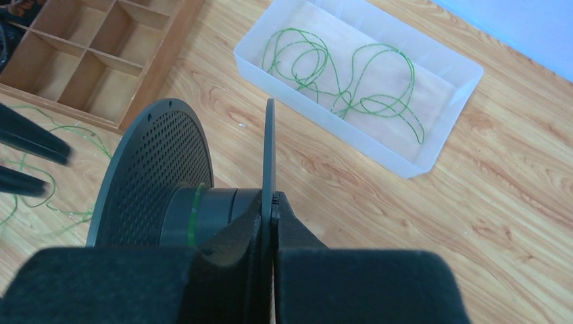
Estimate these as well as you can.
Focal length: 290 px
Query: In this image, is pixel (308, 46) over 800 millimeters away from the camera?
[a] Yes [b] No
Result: b
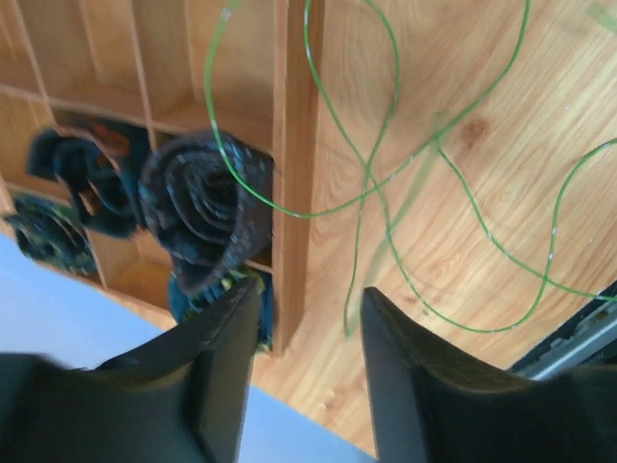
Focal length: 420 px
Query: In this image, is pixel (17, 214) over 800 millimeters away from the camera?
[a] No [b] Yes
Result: a
